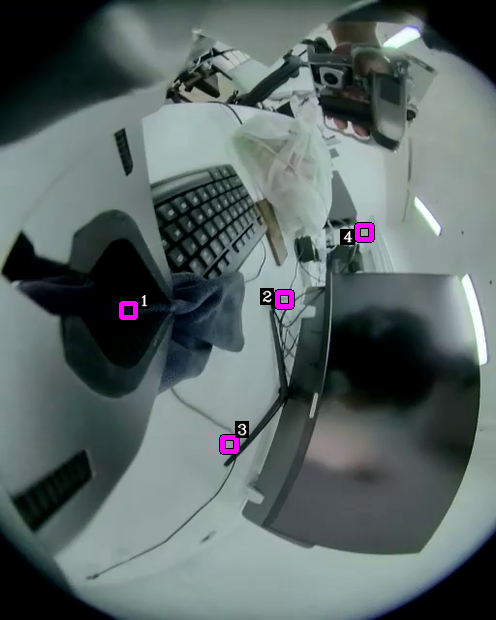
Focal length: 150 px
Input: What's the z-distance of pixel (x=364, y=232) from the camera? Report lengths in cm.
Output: 319.8
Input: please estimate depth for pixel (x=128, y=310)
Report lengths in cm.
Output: 9.1
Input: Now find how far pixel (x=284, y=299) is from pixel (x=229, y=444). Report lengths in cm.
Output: 33.6
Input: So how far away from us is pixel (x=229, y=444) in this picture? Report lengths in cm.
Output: 20.4
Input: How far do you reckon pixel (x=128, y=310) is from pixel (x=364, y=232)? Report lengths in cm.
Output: 518.3
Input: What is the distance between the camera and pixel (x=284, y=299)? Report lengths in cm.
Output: 37.0
